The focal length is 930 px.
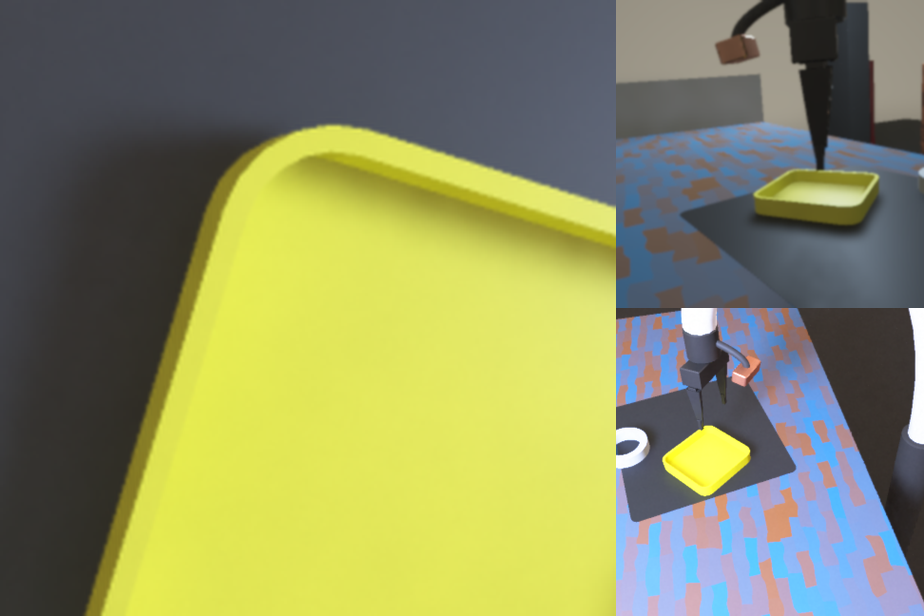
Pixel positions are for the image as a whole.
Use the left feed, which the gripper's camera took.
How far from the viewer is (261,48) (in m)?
0.192

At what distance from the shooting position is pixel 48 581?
194 millimetres

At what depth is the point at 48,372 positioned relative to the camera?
0.189 meters

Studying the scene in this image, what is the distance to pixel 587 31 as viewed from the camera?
0.684 feet

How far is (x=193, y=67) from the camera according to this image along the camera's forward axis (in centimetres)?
18.9
